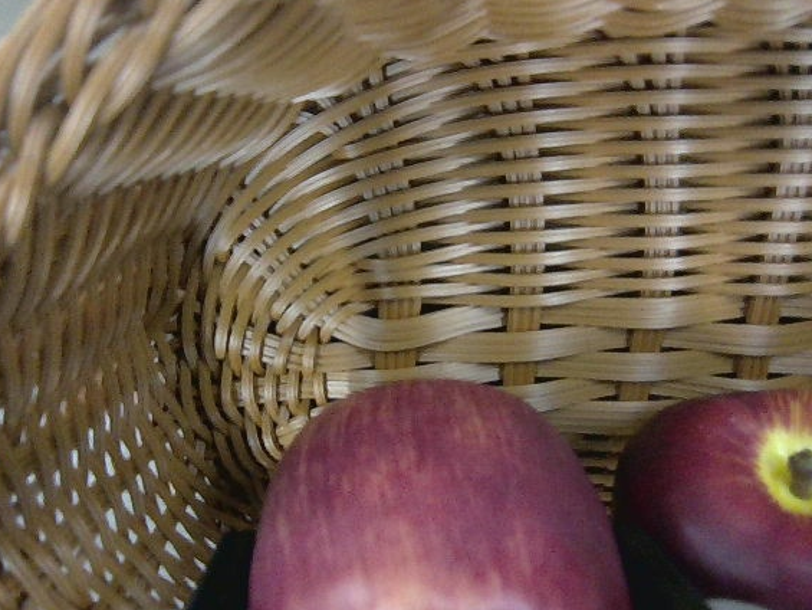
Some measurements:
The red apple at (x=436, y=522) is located 1.9 in from the end effector's fingertips.
